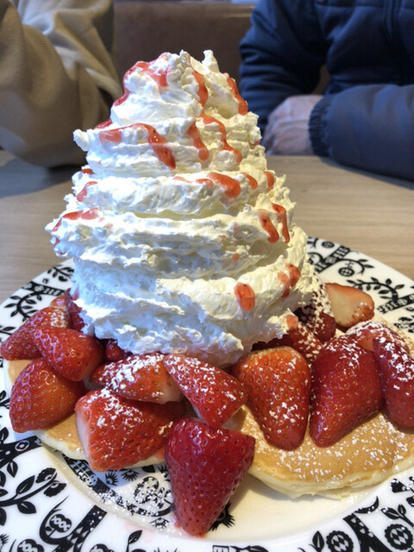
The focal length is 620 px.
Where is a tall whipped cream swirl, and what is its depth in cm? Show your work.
Location: (181, 219)
Edge pixels: (153, 61), (210, 361)
Apparent size = √((210 − 153)² + (361 − 61)²) = 305 px
Physical size ≈ 13.0 cm
Depth = focal length × physical size / apparent size = 620 × 13.0 / 305 = 26.4 cm
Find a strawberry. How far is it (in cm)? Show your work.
Location: (204, 470)
Edge pixels: (193, 535), (212, 428)
Apparent size = √((212 − 193)² + (535 − 428)²) = 109 px
Physical size ≈ 4.2 cm
Depth = focal length × physical size / apparent size = 620 × 4.2 / 109 = 23.9 cm
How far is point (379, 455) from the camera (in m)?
0.253
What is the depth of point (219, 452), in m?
0.235
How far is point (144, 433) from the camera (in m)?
0.255
